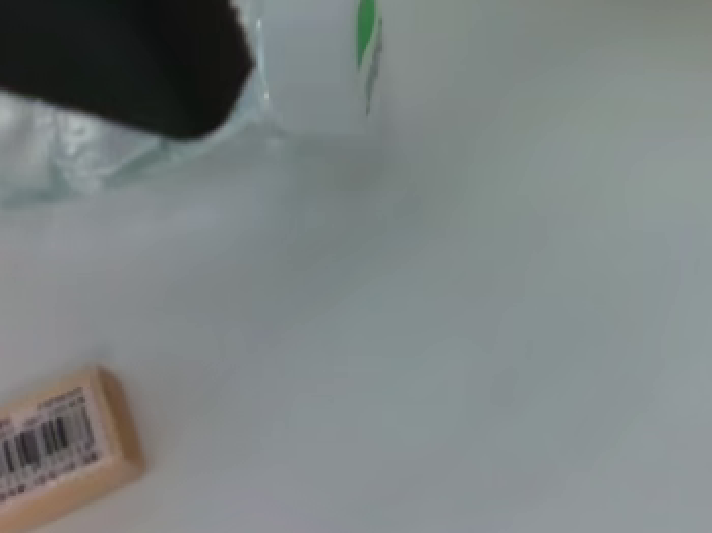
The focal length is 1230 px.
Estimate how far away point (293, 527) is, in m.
0.23
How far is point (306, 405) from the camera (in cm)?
24.5
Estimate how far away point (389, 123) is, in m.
0.27
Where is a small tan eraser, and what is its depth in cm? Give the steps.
Pixel: (53, 450)
Endpoints: (19, 400), (66, 511)
Apparent size = √((66 − 19)² + (511 − 400)²) = 121 px
Actual size ≈ 2.3 cm
Distance = focal length × actual size / apparent size = 1230 × 2.3 / 121 = 23.4 cm
